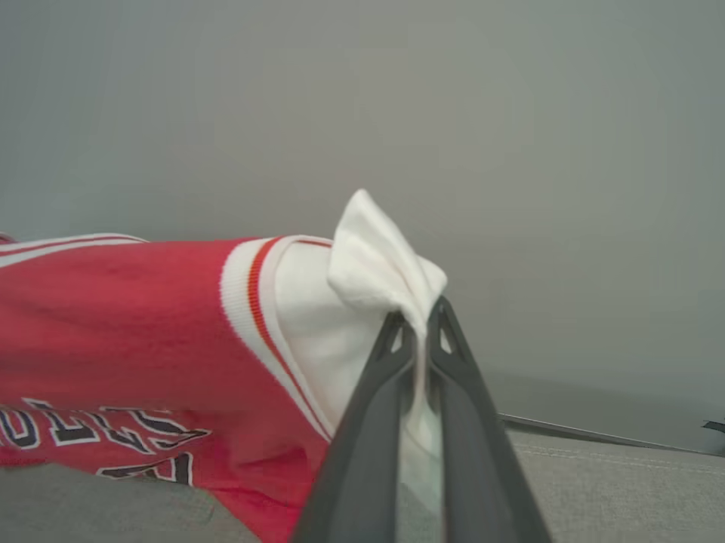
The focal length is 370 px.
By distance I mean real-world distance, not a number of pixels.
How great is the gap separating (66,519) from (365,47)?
360mm

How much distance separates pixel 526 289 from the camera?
33.3 centimetres

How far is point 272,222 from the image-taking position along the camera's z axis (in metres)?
0.36

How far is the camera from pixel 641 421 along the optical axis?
44.1cm

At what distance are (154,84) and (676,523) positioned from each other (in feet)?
1.57

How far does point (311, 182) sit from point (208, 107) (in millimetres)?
90

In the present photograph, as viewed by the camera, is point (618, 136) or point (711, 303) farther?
point (711, 303)

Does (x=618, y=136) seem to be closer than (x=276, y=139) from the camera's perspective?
Yes

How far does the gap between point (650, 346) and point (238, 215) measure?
0.43 m

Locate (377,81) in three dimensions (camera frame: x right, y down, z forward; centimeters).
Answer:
(1.0, -12.1, 23.5)

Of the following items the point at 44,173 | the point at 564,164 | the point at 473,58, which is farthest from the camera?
the point at 44,173

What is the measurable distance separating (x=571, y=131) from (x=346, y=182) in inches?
6.55

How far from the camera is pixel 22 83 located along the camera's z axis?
317 millimetres

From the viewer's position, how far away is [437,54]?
0.699 feet

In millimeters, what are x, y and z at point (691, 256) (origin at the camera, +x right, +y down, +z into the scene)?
(259, -12, 260)

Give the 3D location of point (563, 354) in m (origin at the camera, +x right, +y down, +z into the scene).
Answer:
(0.224, 0.094, 0.390)

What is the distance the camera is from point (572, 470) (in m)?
0.26

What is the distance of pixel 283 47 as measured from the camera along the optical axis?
9.31 inches

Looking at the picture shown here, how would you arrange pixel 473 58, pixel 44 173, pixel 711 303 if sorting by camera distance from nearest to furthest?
1. pixel 473 58
2. pixel 711 303
3. pixel 44 173

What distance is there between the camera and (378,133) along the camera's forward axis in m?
0.26

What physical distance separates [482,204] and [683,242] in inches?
6.19

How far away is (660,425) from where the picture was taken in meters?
0.44

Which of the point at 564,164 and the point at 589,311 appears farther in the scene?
the point at 589,311
